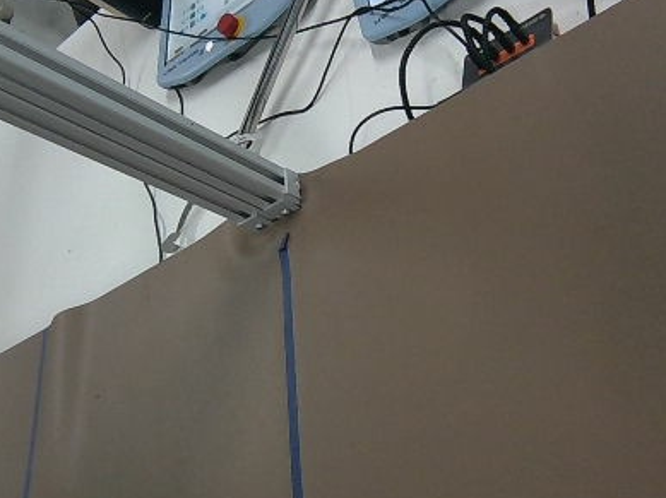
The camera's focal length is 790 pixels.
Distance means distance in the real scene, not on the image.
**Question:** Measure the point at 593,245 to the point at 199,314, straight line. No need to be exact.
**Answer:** About 0.39 metres

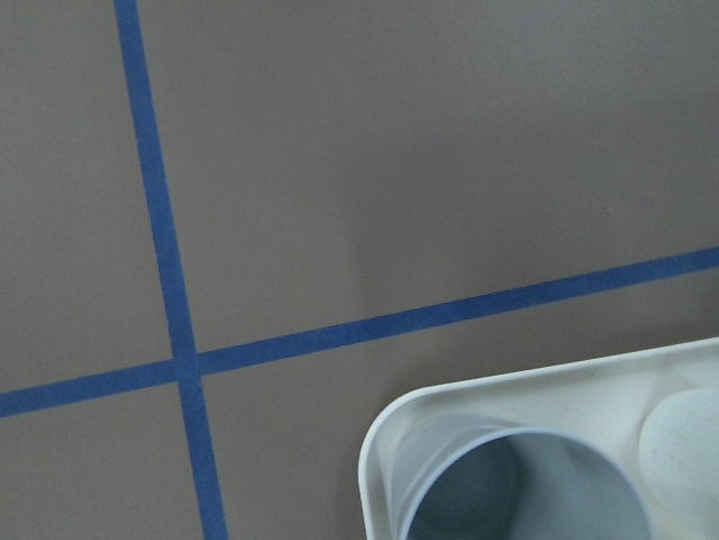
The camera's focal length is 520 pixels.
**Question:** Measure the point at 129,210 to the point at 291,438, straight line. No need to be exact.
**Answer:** About 0.12 metres

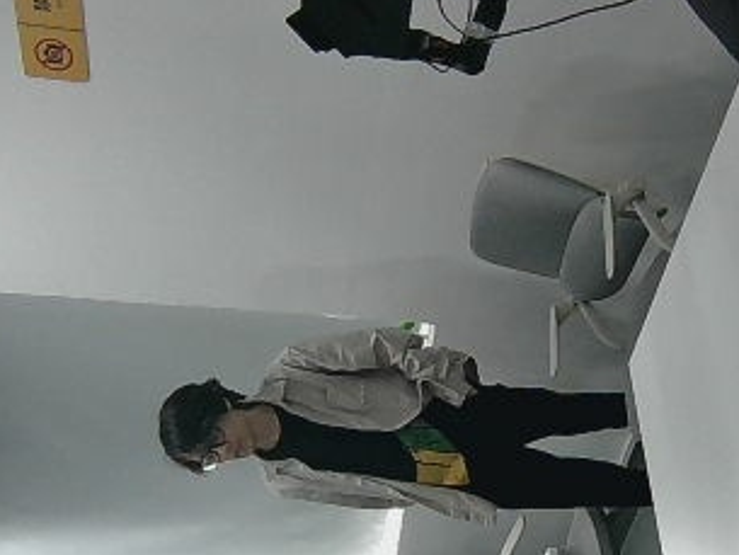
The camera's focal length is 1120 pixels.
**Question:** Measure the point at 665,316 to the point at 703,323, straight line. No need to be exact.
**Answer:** About 0.16 metres

